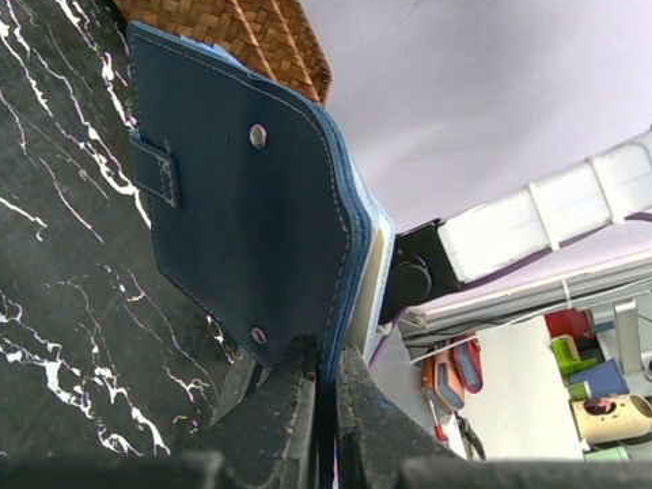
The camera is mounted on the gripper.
From the surface at [353, 277] to the surface at [189, 79] it is 93 millimetres.
The range from the camera to the surface at [14, 46] is 310 millimetres.
Looking at the surface at [152, 385] and the surface at [505, 250], the camera sits closer to the surface at [152, 385].
The actual distance between the surface at [505, 250] and the surface at [152, 385] is close to 302 millimetres.
The distance between the camera and the surface at [353, 277] comes out to 130 millimetres.
Along the camera's viewing axis, the surface at [492, 165] is 781 millimetres out.
The actual distance between the surface at [492, 165] and the surface at [49, 158] is close to 600 millimetres.
